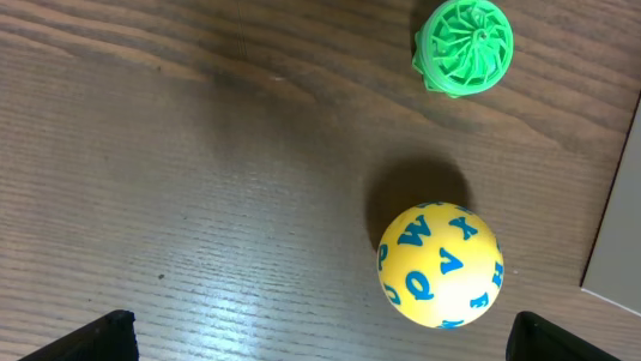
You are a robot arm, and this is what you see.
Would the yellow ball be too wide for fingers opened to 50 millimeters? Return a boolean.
True
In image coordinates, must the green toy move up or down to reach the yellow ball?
Down
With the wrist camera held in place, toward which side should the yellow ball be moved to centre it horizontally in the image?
Left
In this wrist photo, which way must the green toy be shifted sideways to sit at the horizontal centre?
Left
